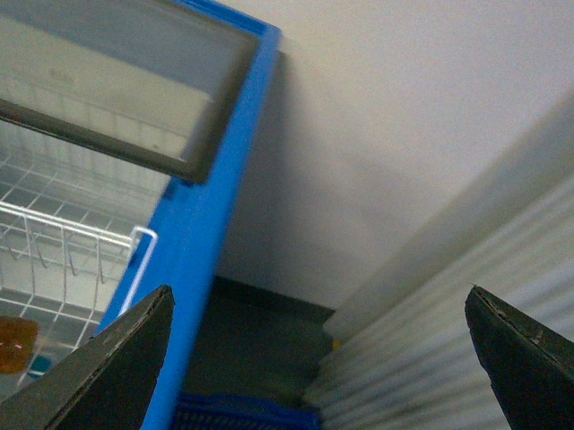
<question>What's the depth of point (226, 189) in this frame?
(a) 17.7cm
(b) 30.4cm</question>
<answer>(b) 30.4cm</answer>
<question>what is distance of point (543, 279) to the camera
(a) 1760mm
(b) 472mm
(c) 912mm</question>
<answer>(b) 472mm</answer>
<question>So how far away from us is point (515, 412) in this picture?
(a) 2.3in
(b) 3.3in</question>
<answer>(b) 3.3in</answer>
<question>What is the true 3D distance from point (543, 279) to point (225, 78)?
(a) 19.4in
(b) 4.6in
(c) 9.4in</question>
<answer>(a) 19.4in</answer>
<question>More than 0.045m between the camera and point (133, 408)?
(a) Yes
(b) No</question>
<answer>(a) Yes</answer>
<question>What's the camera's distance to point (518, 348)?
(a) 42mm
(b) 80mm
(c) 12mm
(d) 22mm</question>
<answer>(b) 80mm</answer>
